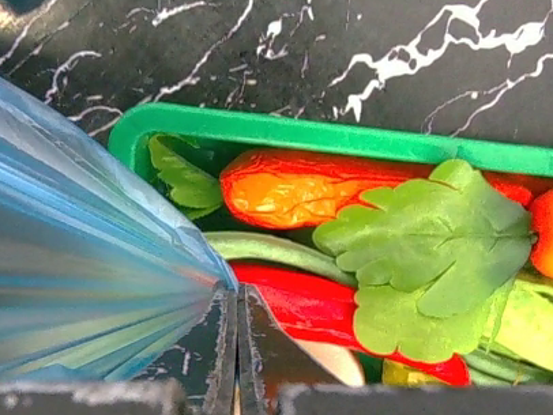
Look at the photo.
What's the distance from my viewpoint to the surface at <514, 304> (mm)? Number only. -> 254
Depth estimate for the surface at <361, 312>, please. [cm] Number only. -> 22.5
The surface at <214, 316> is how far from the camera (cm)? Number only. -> 11.4
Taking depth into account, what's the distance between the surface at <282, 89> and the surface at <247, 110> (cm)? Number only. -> 2.1
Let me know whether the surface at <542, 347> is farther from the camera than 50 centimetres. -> No.
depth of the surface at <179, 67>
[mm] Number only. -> 270
